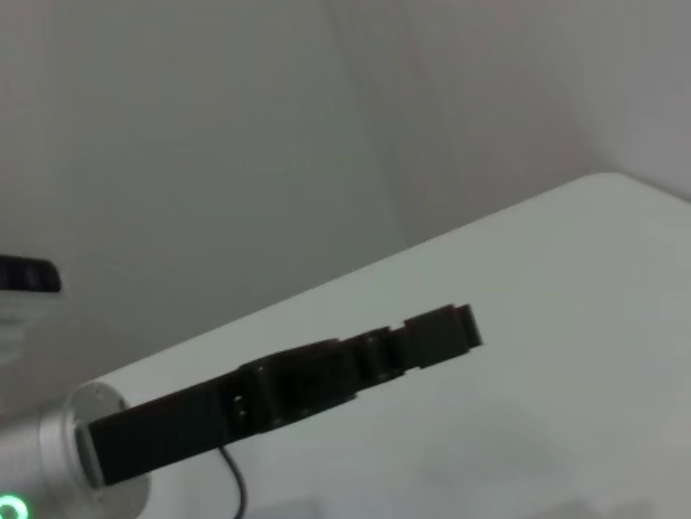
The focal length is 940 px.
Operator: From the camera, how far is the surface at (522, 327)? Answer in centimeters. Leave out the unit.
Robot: 62.2
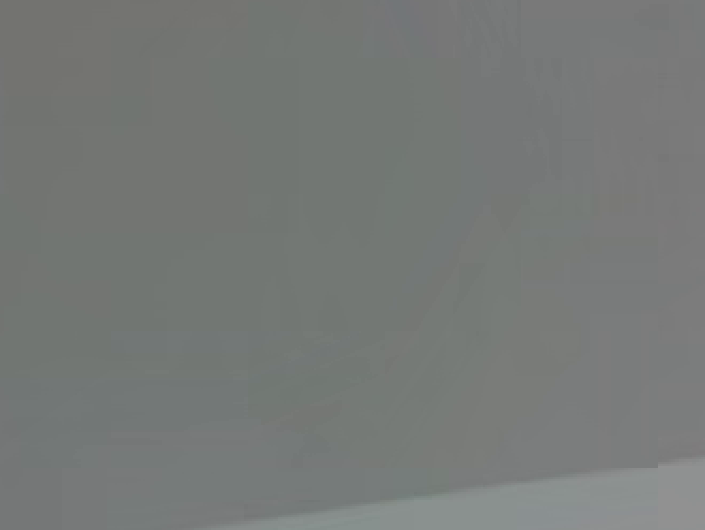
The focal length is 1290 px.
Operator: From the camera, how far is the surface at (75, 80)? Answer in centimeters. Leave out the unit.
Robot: 47.2
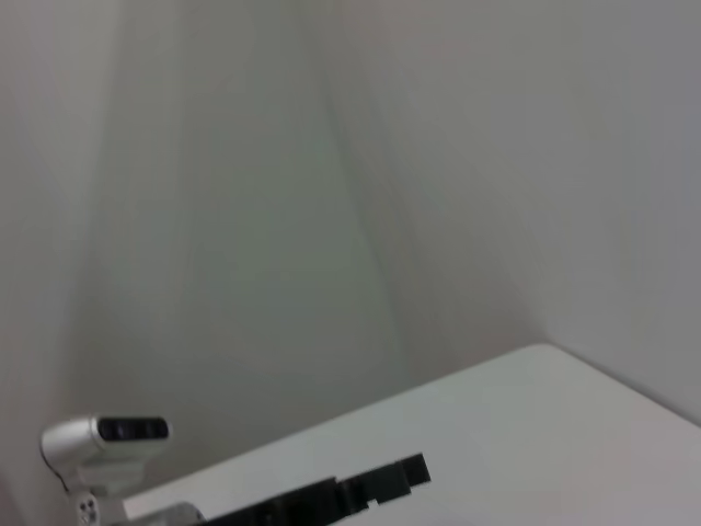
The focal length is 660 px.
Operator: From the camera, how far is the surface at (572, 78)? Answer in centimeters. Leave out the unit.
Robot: 60.1
